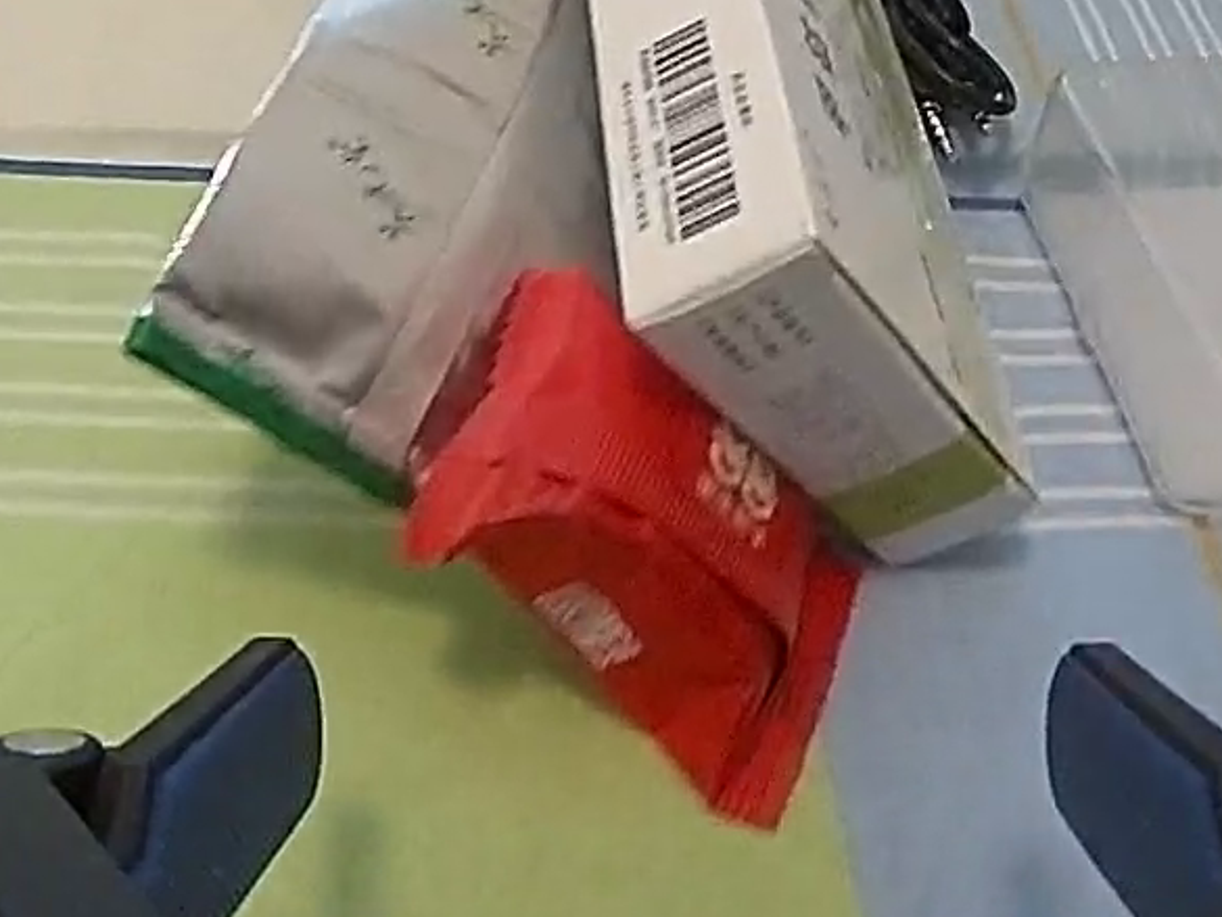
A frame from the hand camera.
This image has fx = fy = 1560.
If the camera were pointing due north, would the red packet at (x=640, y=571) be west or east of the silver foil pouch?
east
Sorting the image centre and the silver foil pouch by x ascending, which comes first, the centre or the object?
the object
